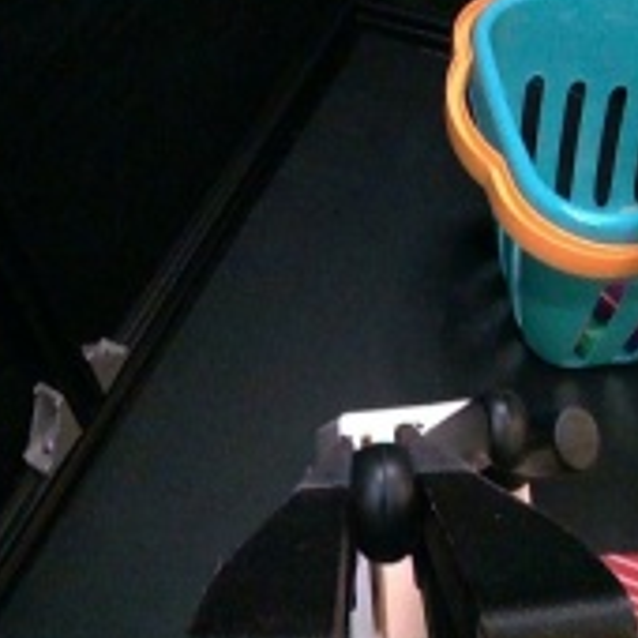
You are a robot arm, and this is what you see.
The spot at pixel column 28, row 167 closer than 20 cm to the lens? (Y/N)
N

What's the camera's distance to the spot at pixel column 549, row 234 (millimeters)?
about 268 mm

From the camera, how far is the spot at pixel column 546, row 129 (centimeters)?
about 41 cm

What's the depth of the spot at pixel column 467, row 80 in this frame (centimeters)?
about 34 cm

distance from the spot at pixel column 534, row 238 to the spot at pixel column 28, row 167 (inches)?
about 10 in

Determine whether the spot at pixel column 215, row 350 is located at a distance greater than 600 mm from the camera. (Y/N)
N

